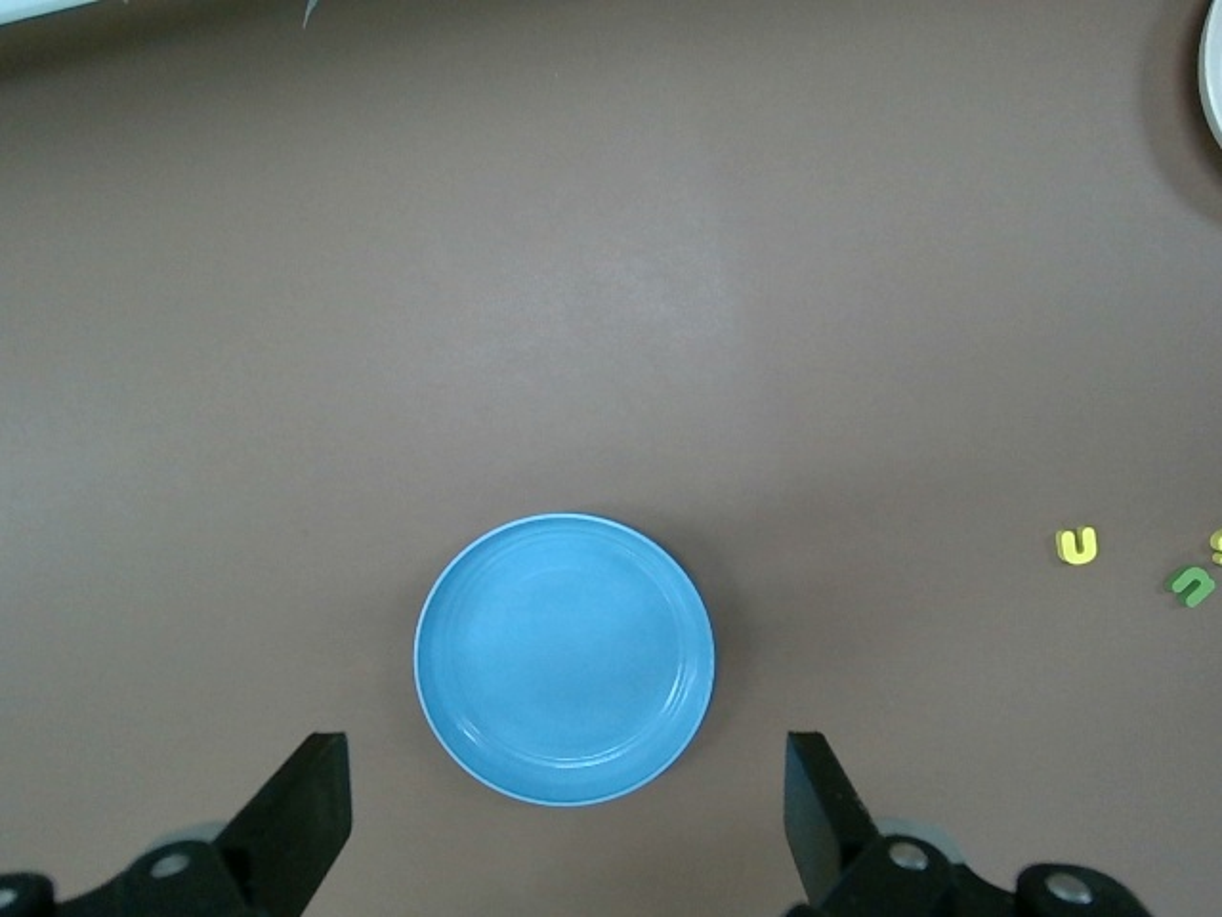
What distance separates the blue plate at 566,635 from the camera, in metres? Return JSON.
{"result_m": 0.505}
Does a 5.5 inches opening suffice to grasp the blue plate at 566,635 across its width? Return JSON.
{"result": false}
